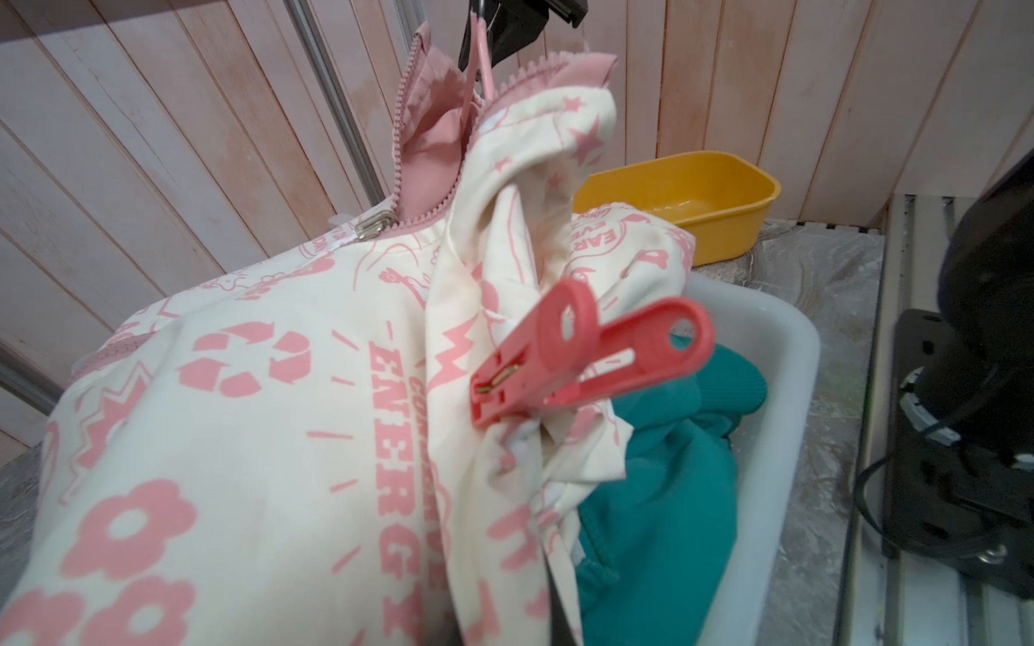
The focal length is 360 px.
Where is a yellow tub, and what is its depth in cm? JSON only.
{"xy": [708, 191], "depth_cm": 46.5}
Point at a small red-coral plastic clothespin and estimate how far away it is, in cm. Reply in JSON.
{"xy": [501, 382], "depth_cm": 7.8}
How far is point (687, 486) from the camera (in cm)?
13.7
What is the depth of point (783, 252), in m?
0.391
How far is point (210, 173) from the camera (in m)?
0.513
